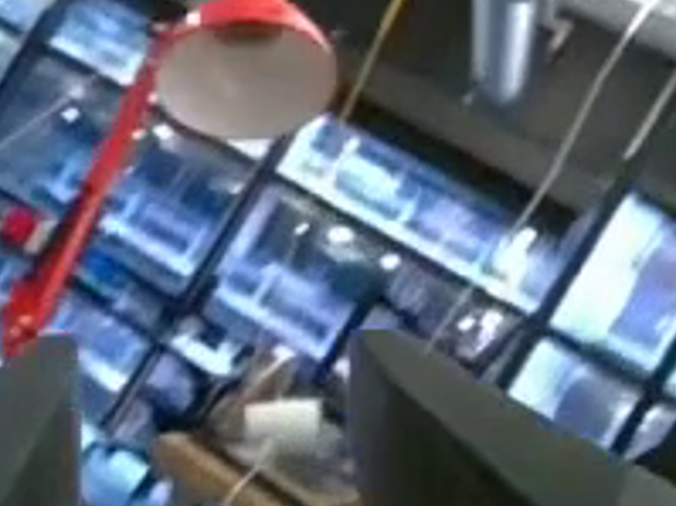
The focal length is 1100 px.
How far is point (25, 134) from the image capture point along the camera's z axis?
4891mm

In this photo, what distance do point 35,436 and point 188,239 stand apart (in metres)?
4.756

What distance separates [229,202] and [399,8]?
3.748ft

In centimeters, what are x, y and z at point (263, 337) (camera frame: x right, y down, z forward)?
(-33.5, 35.8, 473.9)

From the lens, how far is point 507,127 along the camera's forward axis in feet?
16.045

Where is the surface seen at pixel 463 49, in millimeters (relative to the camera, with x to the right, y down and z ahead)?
(521, -891, 4929)

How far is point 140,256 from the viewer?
477.4 centimetres

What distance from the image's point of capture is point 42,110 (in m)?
4.896

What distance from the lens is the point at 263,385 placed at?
2859mm

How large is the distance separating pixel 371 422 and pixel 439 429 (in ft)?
0.046

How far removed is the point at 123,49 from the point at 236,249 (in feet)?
3.505

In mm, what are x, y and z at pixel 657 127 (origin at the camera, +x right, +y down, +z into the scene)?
(1290, -531, 4873)

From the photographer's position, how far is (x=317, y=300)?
15.672 ft

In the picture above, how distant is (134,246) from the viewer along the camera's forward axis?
479.1cm

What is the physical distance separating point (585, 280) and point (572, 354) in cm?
31.2

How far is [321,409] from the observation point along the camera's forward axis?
2475 millimetres

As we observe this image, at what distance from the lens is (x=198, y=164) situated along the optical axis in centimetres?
483.9
